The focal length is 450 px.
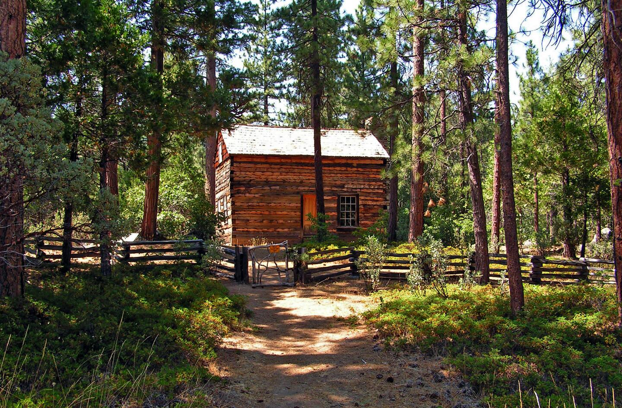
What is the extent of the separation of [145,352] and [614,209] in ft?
23.9

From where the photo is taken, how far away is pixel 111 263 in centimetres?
1319

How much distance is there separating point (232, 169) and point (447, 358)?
17.2 metres

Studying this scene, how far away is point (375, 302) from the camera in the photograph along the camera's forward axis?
34.8 feet

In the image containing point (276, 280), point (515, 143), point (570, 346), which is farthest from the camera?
point (515, 143)

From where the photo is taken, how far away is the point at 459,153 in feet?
40.2

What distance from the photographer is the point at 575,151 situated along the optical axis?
55.3 feet

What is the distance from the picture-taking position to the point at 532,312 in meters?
7.97

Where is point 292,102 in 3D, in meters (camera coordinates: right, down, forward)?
(-0.78, -4.29, 19.19)

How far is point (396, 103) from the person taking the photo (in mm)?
12930

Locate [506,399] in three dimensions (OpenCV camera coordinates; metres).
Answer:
(2.15, 2.14, 4.95)

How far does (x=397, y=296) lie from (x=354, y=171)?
45.2 ft

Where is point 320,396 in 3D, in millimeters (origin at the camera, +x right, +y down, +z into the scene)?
(118, 2444, 5742)

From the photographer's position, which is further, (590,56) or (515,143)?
(515,143)

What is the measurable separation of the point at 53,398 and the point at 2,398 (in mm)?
466

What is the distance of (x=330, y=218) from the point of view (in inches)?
915

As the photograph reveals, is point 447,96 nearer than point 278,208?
Yes

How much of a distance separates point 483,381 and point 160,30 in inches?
614

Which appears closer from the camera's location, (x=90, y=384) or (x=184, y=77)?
(x=90, y=384)

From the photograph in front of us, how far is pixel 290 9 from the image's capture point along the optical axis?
17.4 metres

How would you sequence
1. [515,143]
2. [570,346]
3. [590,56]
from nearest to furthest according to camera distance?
[570,346]
[590,56]
[515,143]

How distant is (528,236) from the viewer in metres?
24.2

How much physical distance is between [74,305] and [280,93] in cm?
2480
